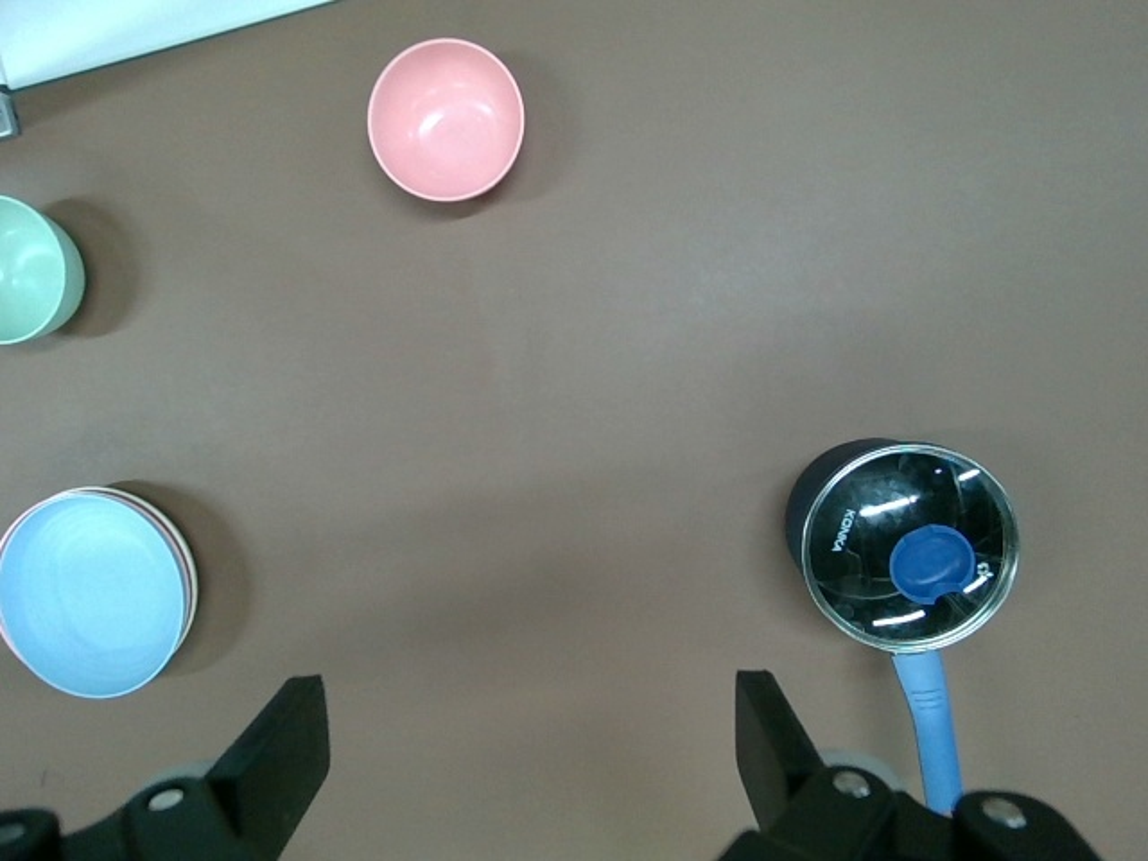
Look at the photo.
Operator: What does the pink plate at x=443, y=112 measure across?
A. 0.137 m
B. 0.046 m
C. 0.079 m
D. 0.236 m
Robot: A
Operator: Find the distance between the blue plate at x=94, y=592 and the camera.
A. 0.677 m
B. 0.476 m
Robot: A
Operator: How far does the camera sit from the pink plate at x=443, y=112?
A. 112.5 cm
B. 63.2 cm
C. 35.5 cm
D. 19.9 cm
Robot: B
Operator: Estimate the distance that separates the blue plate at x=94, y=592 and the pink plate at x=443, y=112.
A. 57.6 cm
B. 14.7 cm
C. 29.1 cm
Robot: A
